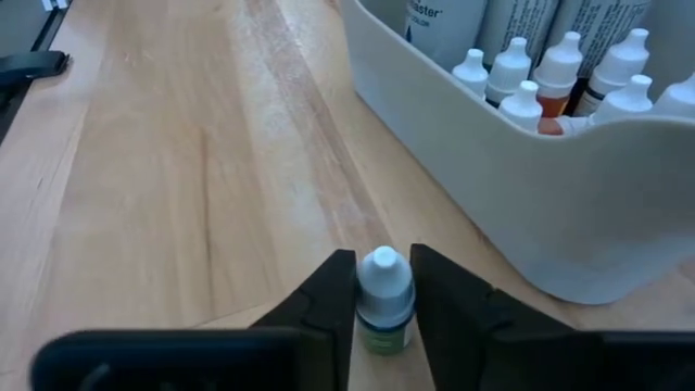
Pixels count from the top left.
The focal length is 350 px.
Could you estimate how much farther the point at (375, 348) is from the camera than the point at (670, 179) (m)? Roughly is fine. Use a full sentence.
Answer: In this image, the point at (375, 348) is behind the point at (670, 179) by roughly 0.04 m.
What depth does the camera see the small green food coloring bottle at (382, 325) at (m)? Roughly is fine. Use a full sentence.
Answer: The small green food coloring bottle at (382, 325) sits 0.10 m from the camera.
What's the distance from my viewpoint to the point at (366, 135) (m)? Roughly is fine. Use a full sentence.
Answer: The point at (366, 135) has a depth from the camera of 0.19 m.
What distance is the point at (497, 229) from the camera at (m)? Roughly is fine. Use a full sentence.
Answer: The picture puts the point at (497, 229) at a depth of 0.13 m.
